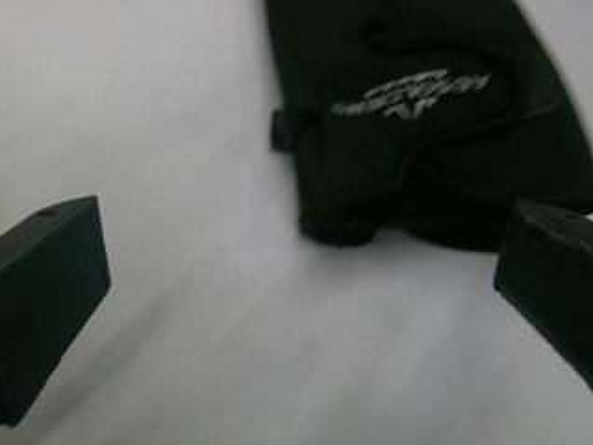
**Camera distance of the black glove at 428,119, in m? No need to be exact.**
About 0.13 meters.

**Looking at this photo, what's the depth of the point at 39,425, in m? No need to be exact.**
About 0.11 meters.

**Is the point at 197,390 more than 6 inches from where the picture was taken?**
No.

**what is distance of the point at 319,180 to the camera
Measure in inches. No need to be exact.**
About 5 inches.

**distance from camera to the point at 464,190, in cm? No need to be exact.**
About 12 centimeters.

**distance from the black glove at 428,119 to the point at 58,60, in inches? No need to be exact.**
About 6 inches.

